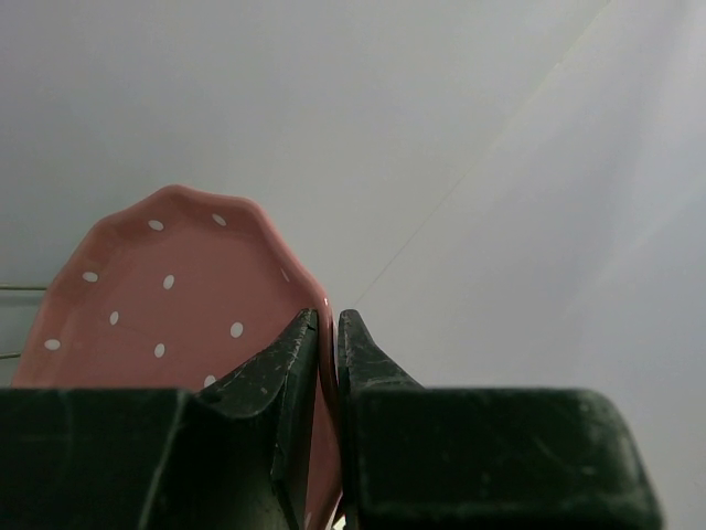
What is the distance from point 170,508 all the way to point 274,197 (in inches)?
15.21

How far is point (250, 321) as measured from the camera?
0.184m

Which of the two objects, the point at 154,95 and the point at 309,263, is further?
the point at 309,263

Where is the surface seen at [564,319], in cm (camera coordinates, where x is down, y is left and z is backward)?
(7.1, -31.0, -60.8)

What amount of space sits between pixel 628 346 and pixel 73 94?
65.6cm

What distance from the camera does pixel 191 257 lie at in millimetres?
203

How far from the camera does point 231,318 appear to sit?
0.190m

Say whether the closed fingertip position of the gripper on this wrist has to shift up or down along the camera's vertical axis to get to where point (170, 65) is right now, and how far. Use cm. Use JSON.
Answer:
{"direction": "up", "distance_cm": 13.7}

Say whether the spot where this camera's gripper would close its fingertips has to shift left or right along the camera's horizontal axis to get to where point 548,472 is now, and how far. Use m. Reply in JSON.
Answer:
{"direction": "right", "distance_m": 0.020}

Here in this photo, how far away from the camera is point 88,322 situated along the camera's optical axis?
227 millimetres

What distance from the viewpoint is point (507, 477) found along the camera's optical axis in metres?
0.030

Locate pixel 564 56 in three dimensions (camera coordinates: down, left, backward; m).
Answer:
(-0.302, -0.312, -0.609)

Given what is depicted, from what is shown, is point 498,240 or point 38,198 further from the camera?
point 498,240

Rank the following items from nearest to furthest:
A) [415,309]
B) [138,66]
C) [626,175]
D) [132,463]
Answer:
1. [132,463]
2. [138,66]
3. [626,175]
4. [415,309]

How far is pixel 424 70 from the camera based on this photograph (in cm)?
42.9

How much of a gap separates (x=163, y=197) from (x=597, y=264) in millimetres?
584

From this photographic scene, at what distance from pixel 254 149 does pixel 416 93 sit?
0.197 metres

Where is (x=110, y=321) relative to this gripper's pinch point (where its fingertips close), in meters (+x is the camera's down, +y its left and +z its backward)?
(0.011, 0.118, -0.077)

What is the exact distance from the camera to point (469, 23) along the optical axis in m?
0.428

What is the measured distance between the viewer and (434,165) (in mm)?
587

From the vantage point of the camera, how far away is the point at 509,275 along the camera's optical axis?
645 mm

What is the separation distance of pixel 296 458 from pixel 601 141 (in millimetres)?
669

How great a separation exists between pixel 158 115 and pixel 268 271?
0.515 ft

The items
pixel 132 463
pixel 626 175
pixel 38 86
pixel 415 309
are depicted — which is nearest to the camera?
pixel 132 463

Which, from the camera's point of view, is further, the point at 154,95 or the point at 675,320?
the point at 675,320

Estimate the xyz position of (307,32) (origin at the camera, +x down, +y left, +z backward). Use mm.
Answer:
(-168, 26, -305)

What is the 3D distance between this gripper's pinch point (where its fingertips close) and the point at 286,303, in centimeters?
3.1
